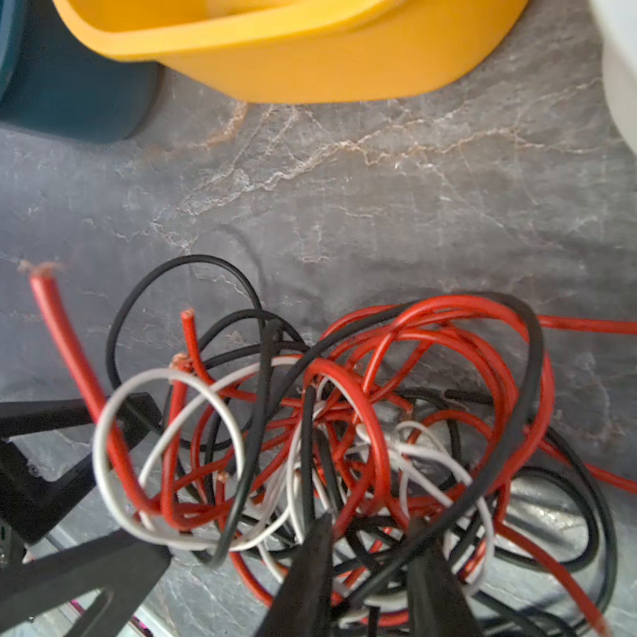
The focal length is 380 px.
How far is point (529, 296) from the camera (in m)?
0.128
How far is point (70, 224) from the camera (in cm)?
24.0
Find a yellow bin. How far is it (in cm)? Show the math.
Location: (319, 66)
Endpoints: (97, 51), (490, 51)
Size in pixels = 490 - 97 = 393 px
Actual size ≈ 12.0 cm
Depth = focal length · actual size / size in pixels = 380 · 12.0 / 393 = 11.6 cm
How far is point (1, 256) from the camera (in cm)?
28.1
